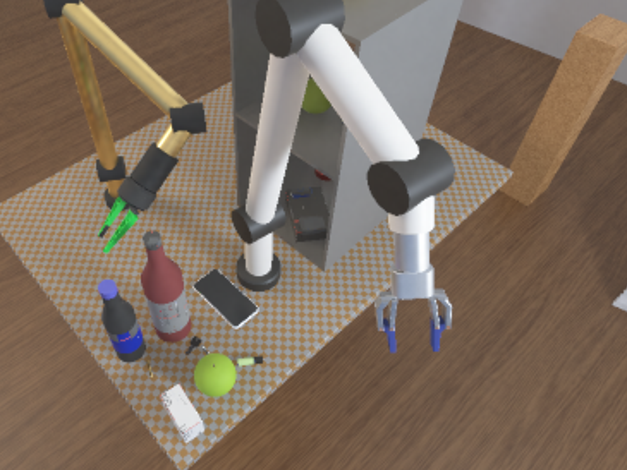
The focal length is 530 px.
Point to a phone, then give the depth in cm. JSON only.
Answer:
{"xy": [225, 299], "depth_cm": 114.8}

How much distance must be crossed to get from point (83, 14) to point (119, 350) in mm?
628

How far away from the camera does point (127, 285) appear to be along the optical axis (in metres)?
1.157

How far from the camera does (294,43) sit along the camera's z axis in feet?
2.032

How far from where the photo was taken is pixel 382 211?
1.293m

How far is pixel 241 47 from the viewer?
99.2cm

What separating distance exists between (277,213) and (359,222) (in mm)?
249

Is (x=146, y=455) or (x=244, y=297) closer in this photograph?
(x=244, y=297)

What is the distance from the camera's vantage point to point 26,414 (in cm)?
175.1

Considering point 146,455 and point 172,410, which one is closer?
point 172,410

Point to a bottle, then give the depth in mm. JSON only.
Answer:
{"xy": [121, 323], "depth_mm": 937}

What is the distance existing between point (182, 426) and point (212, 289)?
31.6 cm

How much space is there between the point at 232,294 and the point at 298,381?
863 mm

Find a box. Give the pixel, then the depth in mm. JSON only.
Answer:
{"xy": [182, 412], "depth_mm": 945}

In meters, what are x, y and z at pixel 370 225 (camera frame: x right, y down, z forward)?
(0.132, -0.023, 1.283)

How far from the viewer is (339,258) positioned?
1247 mm

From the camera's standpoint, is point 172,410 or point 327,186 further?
point 327,186

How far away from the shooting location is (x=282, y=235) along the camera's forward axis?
1269 millimetres

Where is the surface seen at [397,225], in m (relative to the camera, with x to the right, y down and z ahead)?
(0.109, -0.013, 0.716)

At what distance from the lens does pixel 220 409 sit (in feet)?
3.311
